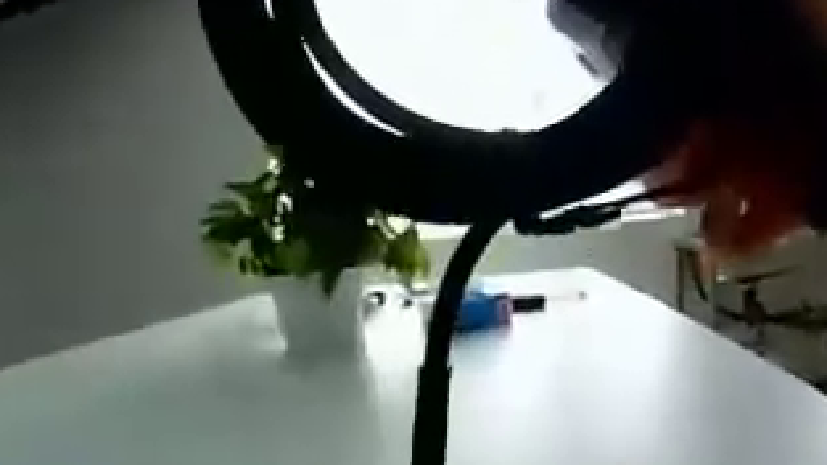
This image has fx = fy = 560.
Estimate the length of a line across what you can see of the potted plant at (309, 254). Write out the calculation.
Physical span: about 28.7 cm
Opposite edges: (226, 184), (360, 297)
Span in pixels = sqrt((360 - 226)^2 + (297 - 184)^2) = 175 px
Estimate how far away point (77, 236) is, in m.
2.44
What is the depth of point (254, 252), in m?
0.90
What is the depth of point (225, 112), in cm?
235.1
